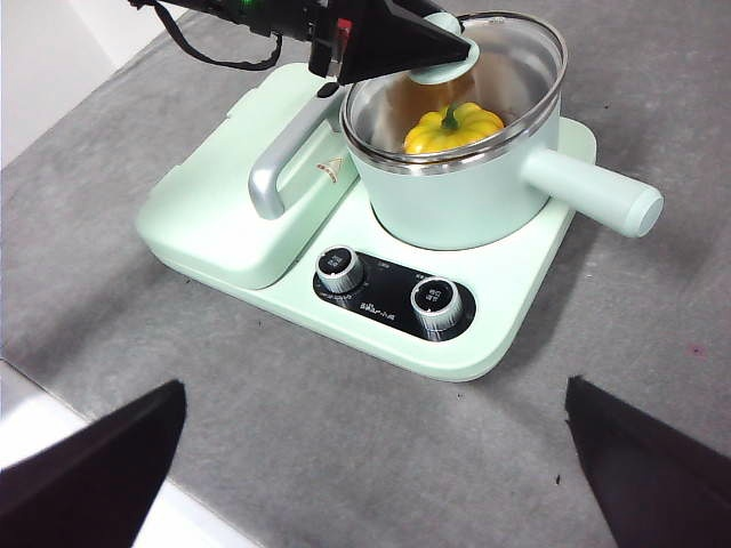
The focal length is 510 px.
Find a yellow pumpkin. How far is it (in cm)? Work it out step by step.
Location: (448, 128)
Edges: (405, 140), (495, 114)
Apparent span = √((495 - 405)² + (140 - 114)²) = 94 px
Real span ≈ 7.1 cm
Depth = focal length × real span / apparent span = 510 × 7.1 / 94 = 38.5 cm
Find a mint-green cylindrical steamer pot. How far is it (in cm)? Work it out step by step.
Location: (458, 199)
Edges: (387, 229), (557, 122)
Apparent span = √((557 - 387)² + (229 - 122)²) = 201 px
Real span ≈ 14.2 cm
Depth = focal length × real span / apparent span = 510 × 14.2 / 201 = 36.0 cm
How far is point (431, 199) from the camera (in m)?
0.347
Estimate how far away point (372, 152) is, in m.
0.341
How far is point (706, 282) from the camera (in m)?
0.379
